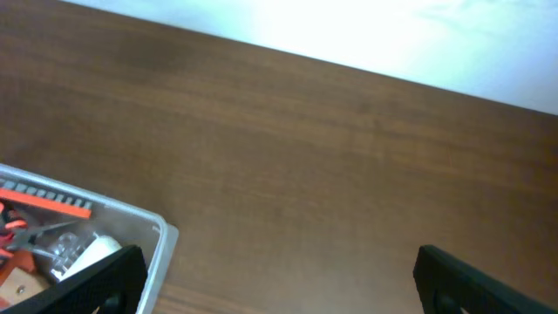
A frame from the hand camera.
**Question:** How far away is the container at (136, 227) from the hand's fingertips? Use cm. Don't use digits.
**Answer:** thirty-five centimetres

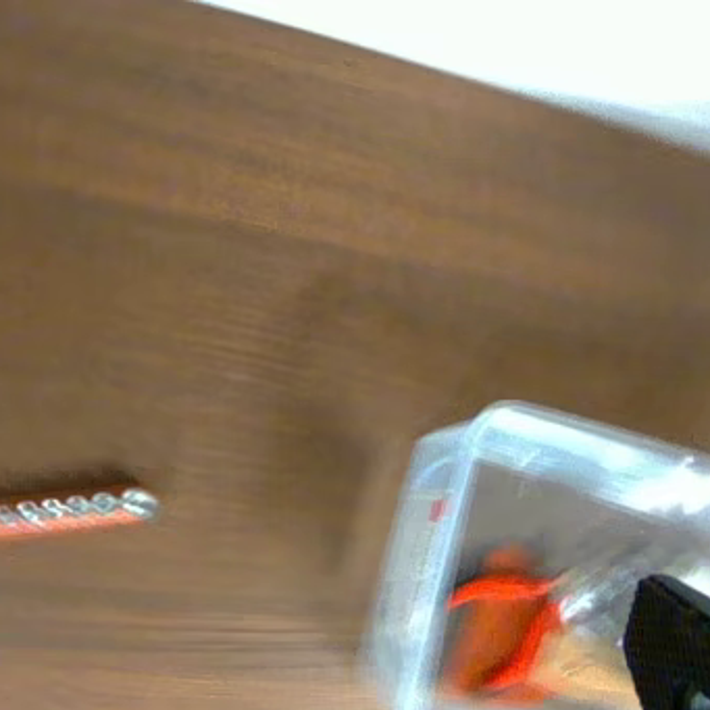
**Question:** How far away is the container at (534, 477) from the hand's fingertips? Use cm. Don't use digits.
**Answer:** forty centimetres

